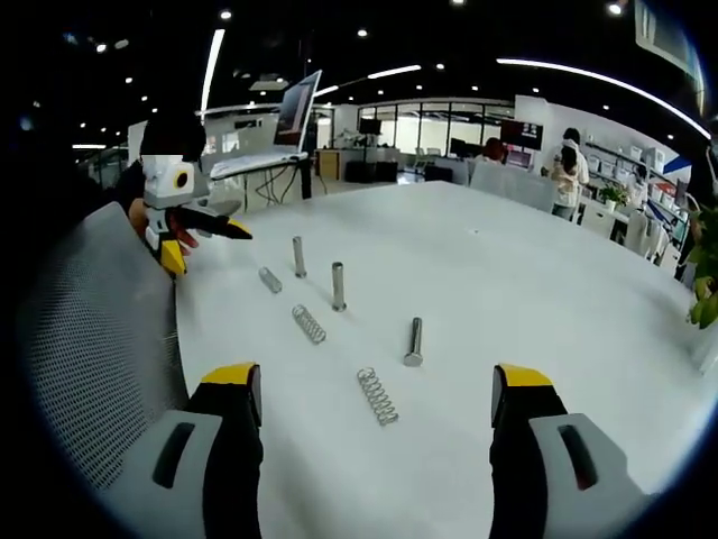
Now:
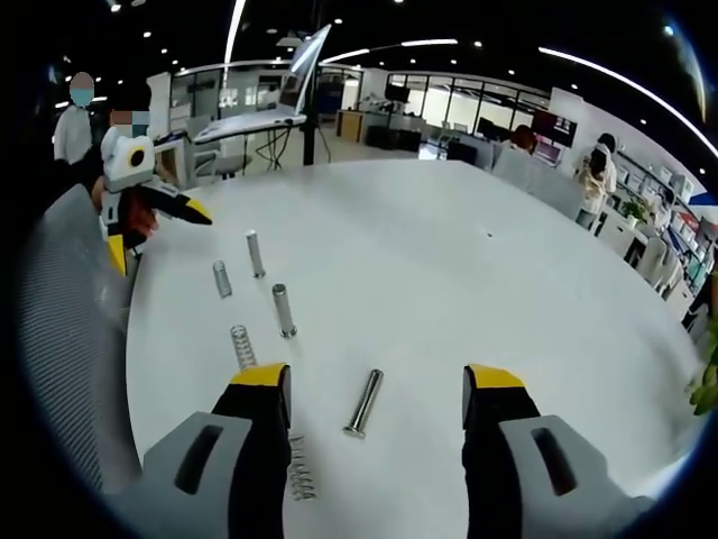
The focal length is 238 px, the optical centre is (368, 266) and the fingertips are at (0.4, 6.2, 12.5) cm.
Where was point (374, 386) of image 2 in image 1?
[417, 328]
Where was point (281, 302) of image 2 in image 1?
[337, 277]
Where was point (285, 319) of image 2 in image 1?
[339, 294]
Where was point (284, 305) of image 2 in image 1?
[340, 281]
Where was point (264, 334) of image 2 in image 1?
[319, 311]
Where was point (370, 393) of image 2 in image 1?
[416, 332]
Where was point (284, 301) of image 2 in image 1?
[340, 277]
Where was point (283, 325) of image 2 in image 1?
[336, 301]
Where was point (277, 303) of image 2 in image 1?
[335, 279]
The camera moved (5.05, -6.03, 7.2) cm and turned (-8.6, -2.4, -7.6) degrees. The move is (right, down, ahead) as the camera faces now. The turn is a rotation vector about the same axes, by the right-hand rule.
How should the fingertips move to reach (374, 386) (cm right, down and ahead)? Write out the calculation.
In image 1: (417, 328)
Lens distortion: too large to triangulate
Depth by eye ≈ 17.4 cm
Right of the camera ≈ 0.5 cm
Down from the camera ≈ 9.7 cm
From the fingertips = (right, down, depth) − fingertips = (0.5, 9.7, 17.4) − (0.4, 6.2, 12.5) = (0.1, 3.5, 4.9) cm
Between the fingers? no
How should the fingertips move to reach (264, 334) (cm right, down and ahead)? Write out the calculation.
In image 1: (319, 311)
Lens distortion: too large to triangulate
Depth by eye ≈ 20.5 cm
Right of the camera ≈ -9.9 cm
Down from the camera ≈ 6.4 cm
From the fingertips = (right, down, depth) − fingertips = (-9.9, 6.4, 20.5) − (0.4, 6.2, 12.5) = (-10.3, 0.2, 8.0) cm
Between the fingers? no
